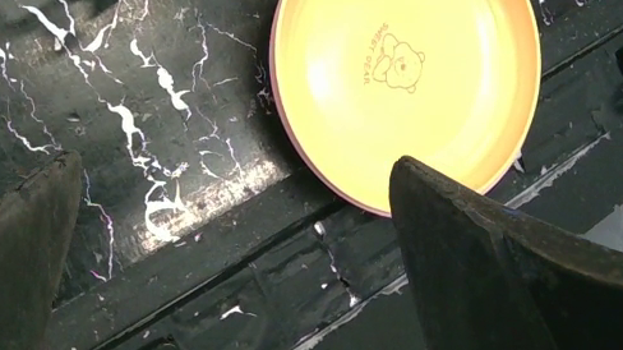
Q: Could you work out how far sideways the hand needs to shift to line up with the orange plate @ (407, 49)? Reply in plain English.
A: The lateral move that lines the hand up with the orange plate @ (407, 49) is 115 millimetres right.
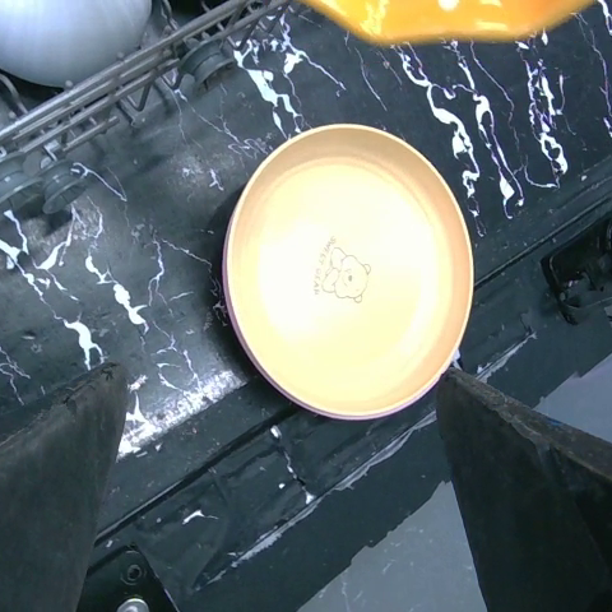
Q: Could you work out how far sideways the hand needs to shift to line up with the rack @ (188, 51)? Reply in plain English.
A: The lateral move that lines the hand up with the rack @ (188, 51) is 50 millimetres left.
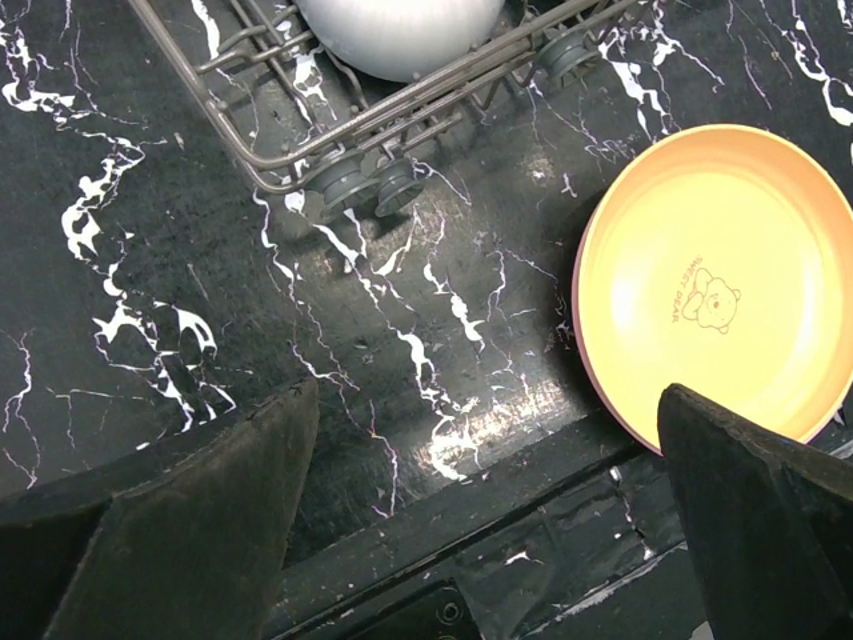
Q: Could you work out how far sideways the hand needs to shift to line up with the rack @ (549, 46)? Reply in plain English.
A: The lateral move that lines the hand up with the rack @ (549, 46) is 27 millimetres right.
